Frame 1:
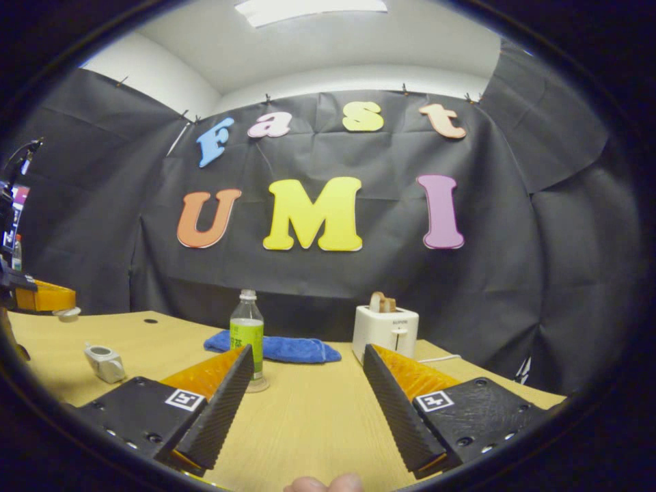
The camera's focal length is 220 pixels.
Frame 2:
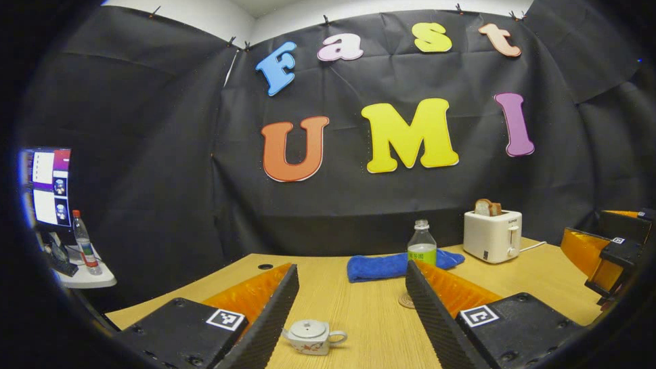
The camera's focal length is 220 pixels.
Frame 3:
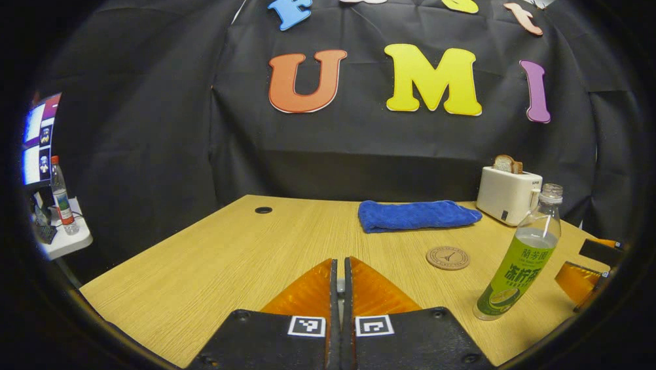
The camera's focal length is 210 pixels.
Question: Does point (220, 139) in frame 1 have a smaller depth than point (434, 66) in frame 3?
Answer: no

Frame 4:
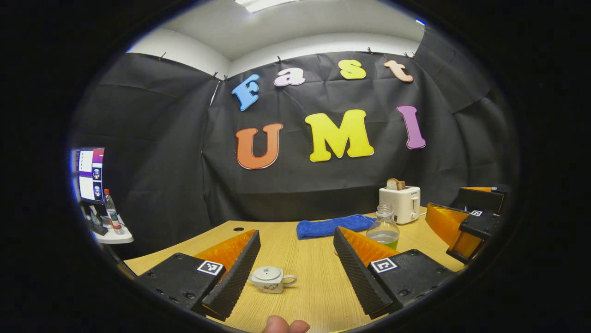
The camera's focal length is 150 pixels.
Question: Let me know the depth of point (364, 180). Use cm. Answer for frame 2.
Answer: ~76.1 centimeters

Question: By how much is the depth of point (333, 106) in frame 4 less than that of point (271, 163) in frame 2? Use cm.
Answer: 13.7 centimeters

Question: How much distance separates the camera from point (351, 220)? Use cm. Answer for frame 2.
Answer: ~75.3 centimeters

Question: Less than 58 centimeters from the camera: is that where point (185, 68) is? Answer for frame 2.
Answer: no

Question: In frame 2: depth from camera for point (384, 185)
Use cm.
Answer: ~73.5 centimeters

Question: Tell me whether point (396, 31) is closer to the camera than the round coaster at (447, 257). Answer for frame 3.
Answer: no

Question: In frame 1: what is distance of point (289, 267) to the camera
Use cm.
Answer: ~71.0 centimeters

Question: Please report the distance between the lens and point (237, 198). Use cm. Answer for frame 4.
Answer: ~79.9 centimeters

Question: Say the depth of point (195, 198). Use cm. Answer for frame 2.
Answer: ~82.9 centimeters

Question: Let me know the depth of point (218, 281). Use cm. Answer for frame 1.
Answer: ~71.6 centimeters

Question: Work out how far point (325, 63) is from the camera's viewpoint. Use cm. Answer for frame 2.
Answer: ~87.3 centimeters

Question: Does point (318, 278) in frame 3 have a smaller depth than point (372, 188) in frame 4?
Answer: yes

